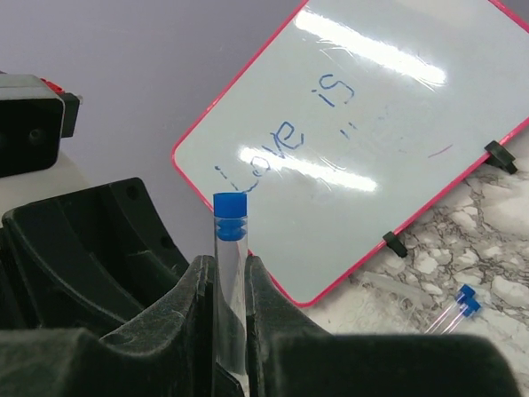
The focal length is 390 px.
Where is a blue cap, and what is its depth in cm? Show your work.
Location: (228, 202)
Opposite edges: (213, 205), (246, 205)
Apparent size = 246 - 213 = 33 px
True size ≈ 1.2 cm
Depth = focal length * true size / apparent size = 390 * 1.2 / 33 = 14.2 cm
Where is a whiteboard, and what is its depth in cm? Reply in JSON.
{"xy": [354, 122], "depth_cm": 48.1}
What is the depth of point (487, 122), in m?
0.434
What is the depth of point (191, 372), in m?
0.075
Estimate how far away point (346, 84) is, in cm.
48.3
